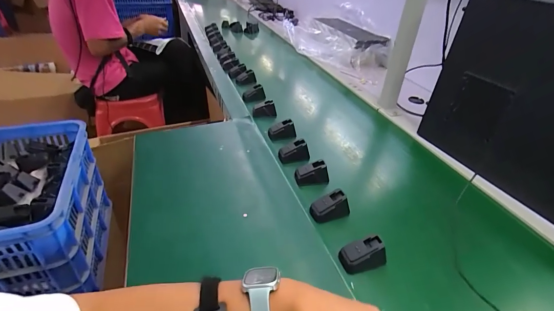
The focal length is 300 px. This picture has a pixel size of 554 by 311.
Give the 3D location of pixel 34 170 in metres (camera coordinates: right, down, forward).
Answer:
(-0.603, 0.037, 0.751)

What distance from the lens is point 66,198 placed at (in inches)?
24.38

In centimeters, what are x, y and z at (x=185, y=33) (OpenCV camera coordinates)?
(-66.1, -88.3, 217.5)

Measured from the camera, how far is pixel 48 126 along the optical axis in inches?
32.03

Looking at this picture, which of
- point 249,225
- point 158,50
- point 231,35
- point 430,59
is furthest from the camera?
point 231,35

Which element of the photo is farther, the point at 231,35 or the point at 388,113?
the point at 231,35

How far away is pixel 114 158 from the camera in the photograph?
0.980 meters

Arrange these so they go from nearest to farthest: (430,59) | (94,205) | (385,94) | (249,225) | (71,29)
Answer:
(249,225), (94,205), (385,94), (430,59), (71,29)

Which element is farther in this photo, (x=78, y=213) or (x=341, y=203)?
(x=78, y=213)

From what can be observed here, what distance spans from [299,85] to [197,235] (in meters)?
1.052

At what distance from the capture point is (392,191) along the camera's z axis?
2.891 ft

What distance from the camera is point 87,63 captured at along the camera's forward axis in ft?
4.356

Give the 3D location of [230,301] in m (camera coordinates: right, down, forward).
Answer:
(-0.052, 0.163, 0.336)

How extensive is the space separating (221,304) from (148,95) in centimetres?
137.3

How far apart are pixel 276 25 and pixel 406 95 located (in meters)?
1.029

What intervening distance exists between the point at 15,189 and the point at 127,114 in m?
0.887

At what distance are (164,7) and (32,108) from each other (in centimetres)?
125.6

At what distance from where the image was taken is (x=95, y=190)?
2.822 feet

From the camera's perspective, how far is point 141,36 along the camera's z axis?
1401mm

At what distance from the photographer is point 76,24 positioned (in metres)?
1.221

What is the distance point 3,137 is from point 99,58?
67.1cm

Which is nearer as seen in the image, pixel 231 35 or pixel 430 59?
pixel 430 59

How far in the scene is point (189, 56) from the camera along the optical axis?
1.595m
